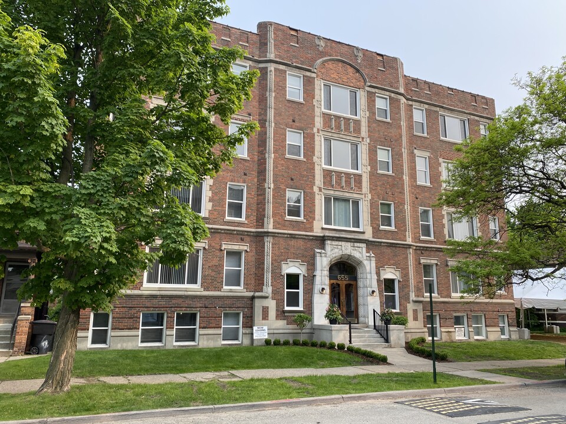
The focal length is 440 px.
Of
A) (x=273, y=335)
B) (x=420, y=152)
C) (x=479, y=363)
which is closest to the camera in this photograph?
(x=479, y=363)

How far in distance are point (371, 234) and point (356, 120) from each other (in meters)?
6.42

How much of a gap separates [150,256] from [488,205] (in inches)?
518

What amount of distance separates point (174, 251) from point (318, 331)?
1207 cm

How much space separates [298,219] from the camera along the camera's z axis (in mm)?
21594

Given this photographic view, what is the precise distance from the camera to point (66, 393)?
9.31m

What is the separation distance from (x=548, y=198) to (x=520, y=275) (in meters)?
2.95

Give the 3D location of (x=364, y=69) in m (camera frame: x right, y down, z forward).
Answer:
(4.71, -8.21, 25.38)

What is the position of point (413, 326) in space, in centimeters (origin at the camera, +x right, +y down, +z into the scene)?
(684, 600, 2303)

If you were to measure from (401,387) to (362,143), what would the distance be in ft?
50.6

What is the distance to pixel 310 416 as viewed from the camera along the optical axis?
8594mm

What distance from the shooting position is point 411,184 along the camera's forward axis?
25516 mm

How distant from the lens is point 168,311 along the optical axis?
61.1 feet

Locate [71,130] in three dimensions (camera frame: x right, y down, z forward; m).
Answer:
(-5.08, -1.96, 10.54)

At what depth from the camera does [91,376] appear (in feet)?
39.9

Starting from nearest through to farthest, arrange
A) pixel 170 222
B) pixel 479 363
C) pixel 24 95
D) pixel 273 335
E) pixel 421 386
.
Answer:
1. pixel 24 95
2. pixel 170 222
3. pixel 421 386
4. pixel 479 363
5. pixel 273 335

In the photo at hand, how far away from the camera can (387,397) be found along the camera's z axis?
10.4 metres

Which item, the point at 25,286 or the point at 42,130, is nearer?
the point at 42,130

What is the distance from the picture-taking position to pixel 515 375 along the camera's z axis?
1397 centimetres

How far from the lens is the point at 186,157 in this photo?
422 inches

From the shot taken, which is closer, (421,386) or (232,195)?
(421,386)

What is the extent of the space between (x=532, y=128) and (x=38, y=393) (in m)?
16.5

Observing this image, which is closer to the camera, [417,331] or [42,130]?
[42,130]
